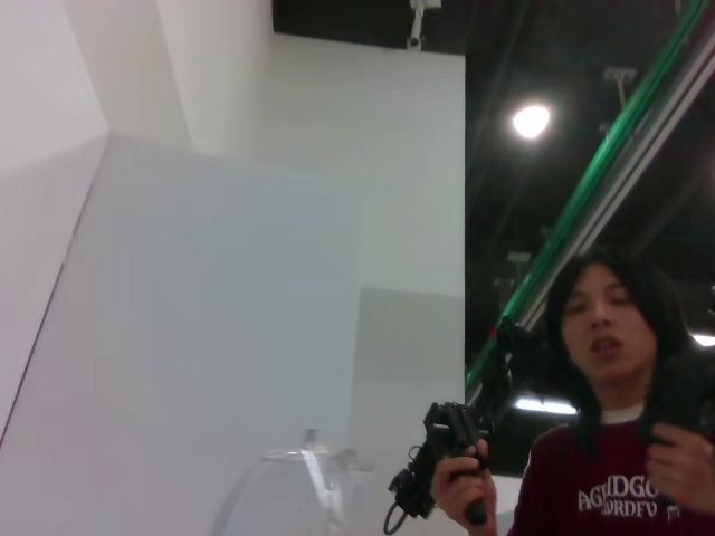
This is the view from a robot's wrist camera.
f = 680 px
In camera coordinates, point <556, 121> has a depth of 4190mm.
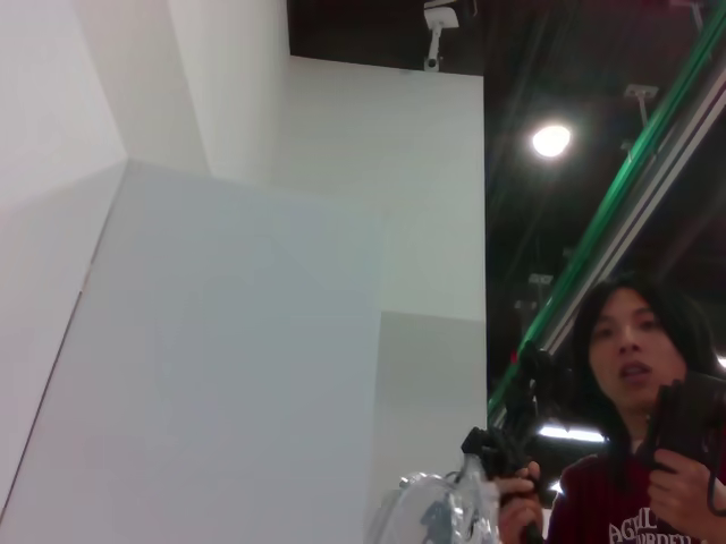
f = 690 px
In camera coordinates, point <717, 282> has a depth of 4781mm.
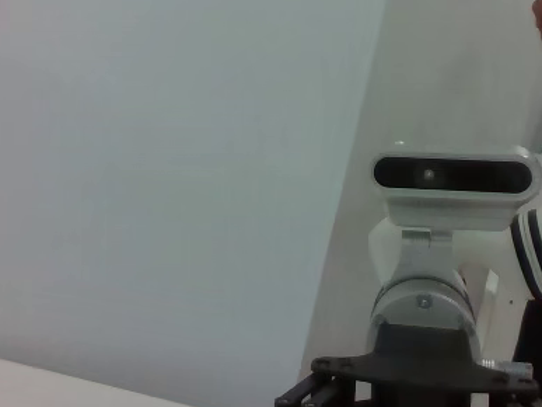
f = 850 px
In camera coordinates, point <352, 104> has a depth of 903mm.
